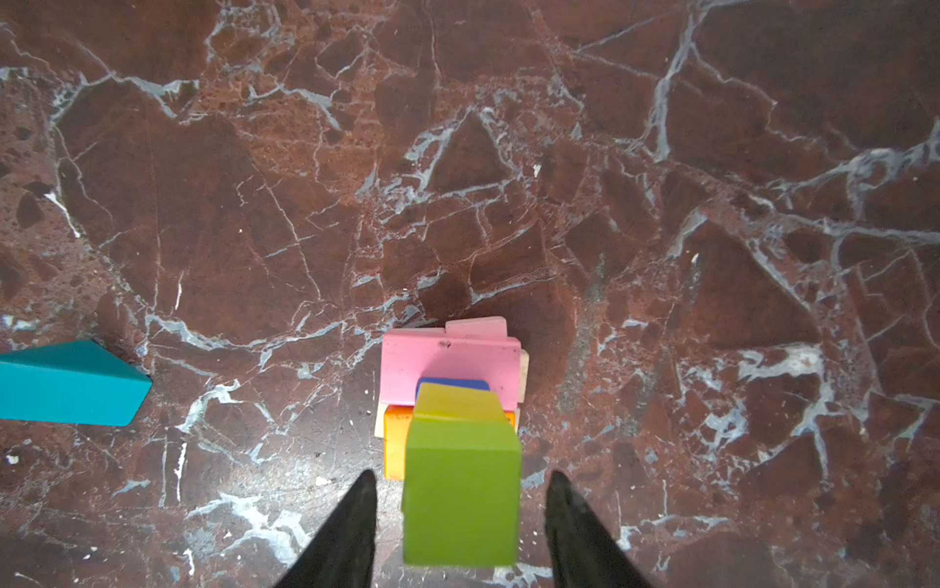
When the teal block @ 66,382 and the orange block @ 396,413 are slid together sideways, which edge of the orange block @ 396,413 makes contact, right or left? left
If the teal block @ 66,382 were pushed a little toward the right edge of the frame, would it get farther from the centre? no
